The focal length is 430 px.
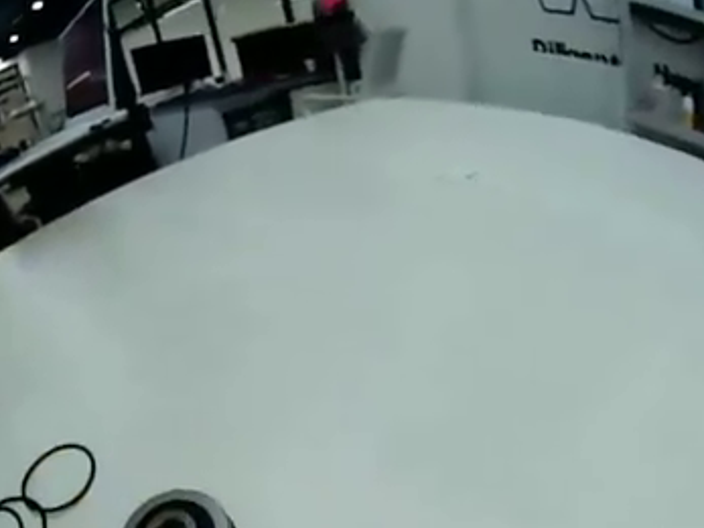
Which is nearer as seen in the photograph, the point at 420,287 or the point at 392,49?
the point at 420,287

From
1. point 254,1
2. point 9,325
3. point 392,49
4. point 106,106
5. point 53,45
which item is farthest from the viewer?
point 53,45

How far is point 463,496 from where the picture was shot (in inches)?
5.72

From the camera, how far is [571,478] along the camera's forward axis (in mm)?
148

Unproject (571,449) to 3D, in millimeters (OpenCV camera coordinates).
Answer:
(102, 74, 160)

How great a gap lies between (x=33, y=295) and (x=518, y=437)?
1.318 ft

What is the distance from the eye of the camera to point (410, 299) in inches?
10.45

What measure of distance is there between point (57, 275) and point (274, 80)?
7.129 ft

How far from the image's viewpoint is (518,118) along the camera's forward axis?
2.746 feet

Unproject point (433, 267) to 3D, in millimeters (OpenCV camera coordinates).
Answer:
(57, 1, 300)

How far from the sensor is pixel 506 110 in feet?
3.01

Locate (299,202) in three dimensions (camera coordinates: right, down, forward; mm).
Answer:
(-51, -63, 430)

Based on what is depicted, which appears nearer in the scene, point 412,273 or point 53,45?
point 412,273

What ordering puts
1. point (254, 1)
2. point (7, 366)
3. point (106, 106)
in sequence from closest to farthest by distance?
point (7, 366), point (106, 106), point (254, 1)

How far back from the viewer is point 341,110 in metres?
0.97

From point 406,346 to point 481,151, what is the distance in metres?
0.43

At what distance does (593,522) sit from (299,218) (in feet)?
1.09

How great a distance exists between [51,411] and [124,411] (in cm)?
5.2

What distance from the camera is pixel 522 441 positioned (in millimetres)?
167

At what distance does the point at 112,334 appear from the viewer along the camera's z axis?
252 millimetres

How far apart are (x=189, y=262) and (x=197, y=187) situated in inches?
8.74

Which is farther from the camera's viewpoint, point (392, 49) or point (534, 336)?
point (392, 49)

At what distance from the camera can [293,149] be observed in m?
0.64
